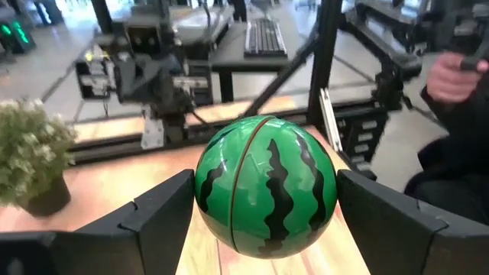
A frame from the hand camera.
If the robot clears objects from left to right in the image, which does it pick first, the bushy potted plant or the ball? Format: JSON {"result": "the bushy potted plant"}
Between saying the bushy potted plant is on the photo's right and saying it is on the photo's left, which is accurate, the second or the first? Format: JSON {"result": "the second"}
